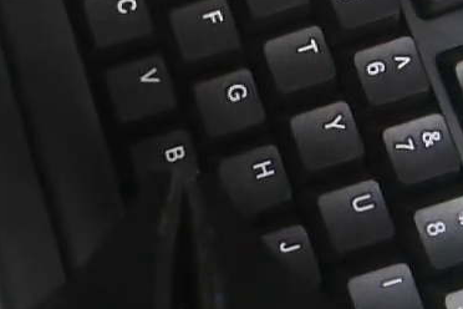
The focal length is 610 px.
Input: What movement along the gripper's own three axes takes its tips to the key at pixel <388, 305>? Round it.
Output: 0.05m to the right, then 0.02m down, then 0.01m forward.
